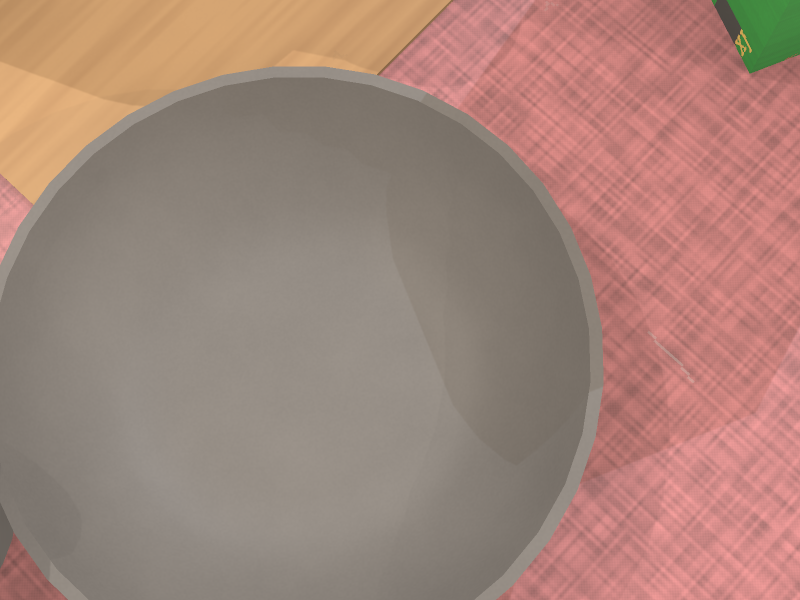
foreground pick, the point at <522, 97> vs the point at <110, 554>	The point at <110, 554>.
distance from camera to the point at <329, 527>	29.4 centimetres.
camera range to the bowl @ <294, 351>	30.6 centimetres.
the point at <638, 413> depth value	30.4 centimetres.
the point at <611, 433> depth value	30.3 centimetres.
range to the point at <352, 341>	30.6 centimetres.
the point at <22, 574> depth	29.9 centimetres.
